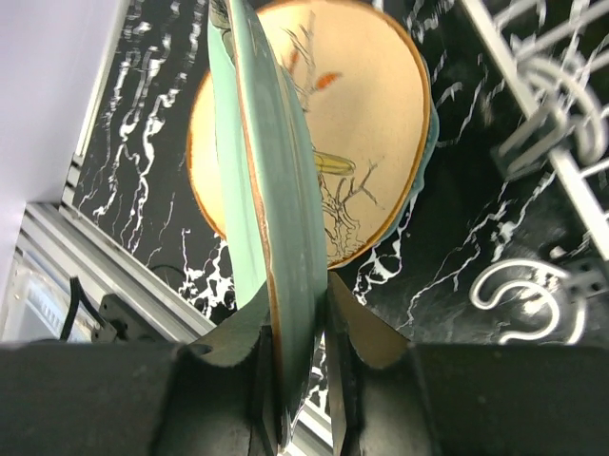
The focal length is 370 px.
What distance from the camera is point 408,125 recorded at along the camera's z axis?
234 mm

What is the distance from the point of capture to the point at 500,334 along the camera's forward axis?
243 mm

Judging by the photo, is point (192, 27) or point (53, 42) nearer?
point (192, 27)

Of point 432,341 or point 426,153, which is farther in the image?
point 432,341

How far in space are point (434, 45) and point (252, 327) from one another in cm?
25.0

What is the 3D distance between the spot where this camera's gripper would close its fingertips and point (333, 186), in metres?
0.136

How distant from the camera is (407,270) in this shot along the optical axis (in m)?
0.271

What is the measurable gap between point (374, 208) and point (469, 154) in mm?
74

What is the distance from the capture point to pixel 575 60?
0.221 m

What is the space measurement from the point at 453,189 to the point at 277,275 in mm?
196

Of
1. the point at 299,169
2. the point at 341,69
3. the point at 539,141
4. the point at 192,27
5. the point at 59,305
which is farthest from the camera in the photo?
the point at 59,305

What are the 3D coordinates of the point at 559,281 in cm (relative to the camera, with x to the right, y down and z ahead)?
(11.9, 2.4, 17.5)

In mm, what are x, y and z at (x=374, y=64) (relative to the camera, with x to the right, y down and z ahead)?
(44, -112, 248)

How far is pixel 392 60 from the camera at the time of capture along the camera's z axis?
237mm

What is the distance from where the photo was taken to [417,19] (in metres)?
0.263

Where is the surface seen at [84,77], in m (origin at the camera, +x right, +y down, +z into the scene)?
(-0.279, -0.193, 0.459)

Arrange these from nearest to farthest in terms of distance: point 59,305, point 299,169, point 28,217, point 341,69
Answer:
point 299,169 < point 341,69 < point 59,305 < point 28,217

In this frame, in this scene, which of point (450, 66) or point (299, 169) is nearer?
point (299, 169)

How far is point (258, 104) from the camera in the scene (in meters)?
0.097

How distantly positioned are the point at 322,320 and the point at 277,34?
247mm

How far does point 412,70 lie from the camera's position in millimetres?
228

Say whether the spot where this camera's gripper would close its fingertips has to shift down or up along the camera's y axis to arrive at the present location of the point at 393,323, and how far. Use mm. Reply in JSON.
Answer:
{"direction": "down", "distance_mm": 49}

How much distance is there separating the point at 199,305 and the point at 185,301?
19 millimetres

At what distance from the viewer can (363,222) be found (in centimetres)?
25.3

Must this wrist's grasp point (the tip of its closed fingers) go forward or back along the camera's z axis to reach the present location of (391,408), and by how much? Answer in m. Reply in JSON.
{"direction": "back", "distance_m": 0.110}

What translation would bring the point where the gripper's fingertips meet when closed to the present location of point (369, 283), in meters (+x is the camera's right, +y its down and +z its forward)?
(0.049, 0.020, 0.136)
